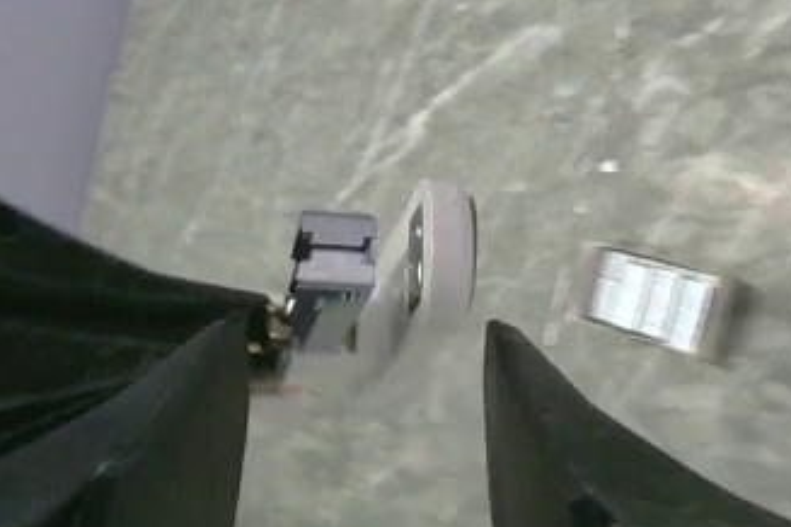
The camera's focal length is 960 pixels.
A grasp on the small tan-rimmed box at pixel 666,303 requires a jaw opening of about 1.2 inches.
